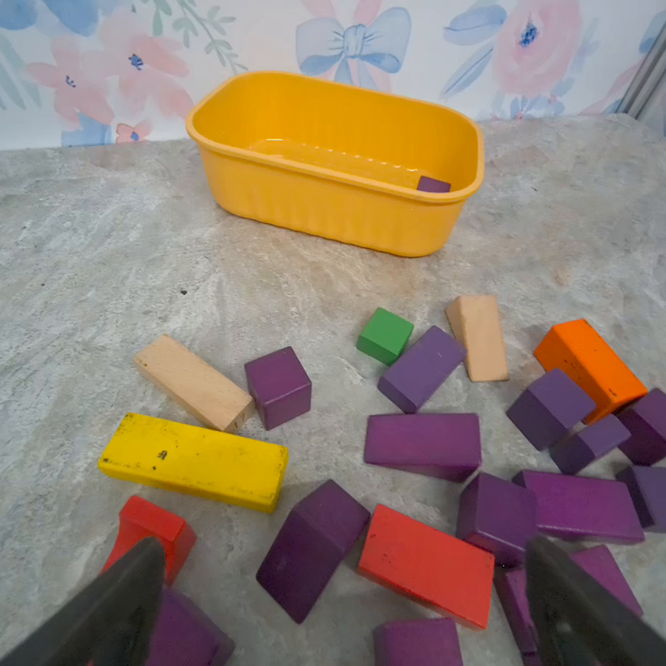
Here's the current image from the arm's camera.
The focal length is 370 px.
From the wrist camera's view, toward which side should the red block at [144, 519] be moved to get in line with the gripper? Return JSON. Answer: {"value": "right"}
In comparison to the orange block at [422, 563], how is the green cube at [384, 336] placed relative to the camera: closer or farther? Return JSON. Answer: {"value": "farther"}
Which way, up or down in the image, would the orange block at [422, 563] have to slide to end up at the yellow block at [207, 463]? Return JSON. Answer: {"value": "up"}
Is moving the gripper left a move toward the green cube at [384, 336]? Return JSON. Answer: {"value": false}
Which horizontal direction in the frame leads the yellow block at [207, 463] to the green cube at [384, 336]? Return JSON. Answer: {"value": "right"}
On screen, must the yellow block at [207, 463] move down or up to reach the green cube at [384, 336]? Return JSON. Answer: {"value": "up"}
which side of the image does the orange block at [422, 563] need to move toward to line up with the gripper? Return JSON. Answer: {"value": "left"}
